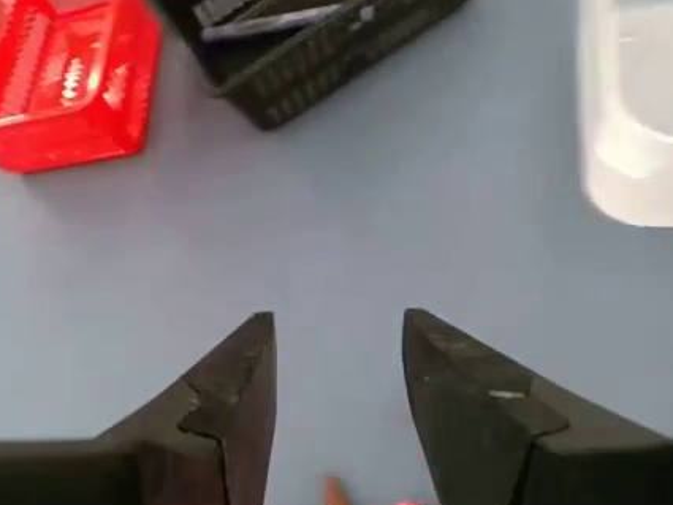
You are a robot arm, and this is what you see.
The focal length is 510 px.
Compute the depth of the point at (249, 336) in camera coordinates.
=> 90 mm
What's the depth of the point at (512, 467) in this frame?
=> 63 mm
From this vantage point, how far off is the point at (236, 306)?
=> 229 mm
